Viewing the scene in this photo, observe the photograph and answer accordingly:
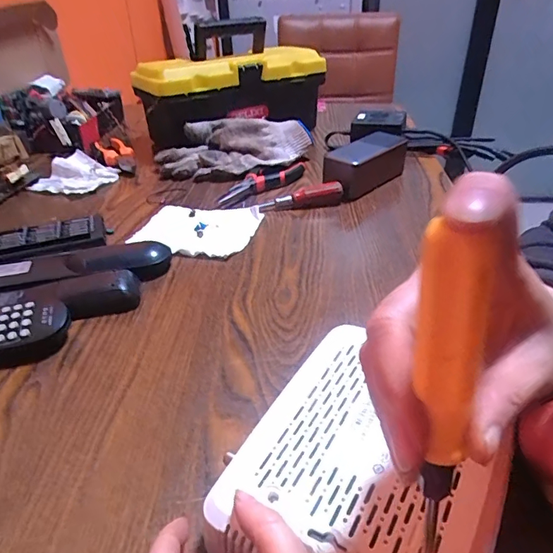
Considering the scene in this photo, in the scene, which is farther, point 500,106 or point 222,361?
point 500,106

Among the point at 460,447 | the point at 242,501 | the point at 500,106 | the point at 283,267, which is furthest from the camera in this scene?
the point at 500,106

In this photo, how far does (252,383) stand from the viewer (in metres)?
0.331

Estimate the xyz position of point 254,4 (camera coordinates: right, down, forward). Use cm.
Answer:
(-6.0, -76.2, 127.5)

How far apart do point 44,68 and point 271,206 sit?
84.7 centimetres

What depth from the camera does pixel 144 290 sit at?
16.62 inches

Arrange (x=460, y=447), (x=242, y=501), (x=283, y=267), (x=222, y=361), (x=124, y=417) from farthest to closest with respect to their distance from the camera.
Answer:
(x=283, y=267), (x=222, y=361), (x=124, y=417), (x=242, y=501), (x=460, y=447)

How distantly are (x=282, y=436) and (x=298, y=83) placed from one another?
2.069ft

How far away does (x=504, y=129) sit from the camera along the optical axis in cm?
186.9

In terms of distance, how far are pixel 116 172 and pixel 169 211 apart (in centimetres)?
16.0

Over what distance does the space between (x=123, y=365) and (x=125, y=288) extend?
83 millimetres

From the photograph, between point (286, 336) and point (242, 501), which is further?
point (286, 336)

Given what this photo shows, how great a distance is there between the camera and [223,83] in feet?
2.196

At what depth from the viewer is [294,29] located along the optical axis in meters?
1.258

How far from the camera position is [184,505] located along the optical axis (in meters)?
0.257

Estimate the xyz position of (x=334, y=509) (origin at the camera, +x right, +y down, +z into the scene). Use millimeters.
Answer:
(28, 112, 217)

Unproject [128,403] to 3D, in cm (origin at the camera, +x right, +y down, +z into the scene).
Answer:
(-10.3, 8.9, 31.8)

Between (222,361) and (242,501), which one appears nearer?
(242,501)

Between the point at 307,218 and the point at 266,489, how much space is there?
0.370 metres

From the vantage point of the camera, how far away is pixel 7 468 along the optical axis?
0.905ft

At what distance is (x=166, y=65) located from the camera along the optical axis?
2.165 feet

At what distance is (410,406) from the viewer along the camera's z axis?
143 mm

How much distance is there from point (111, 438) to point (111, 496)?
0.137 ft
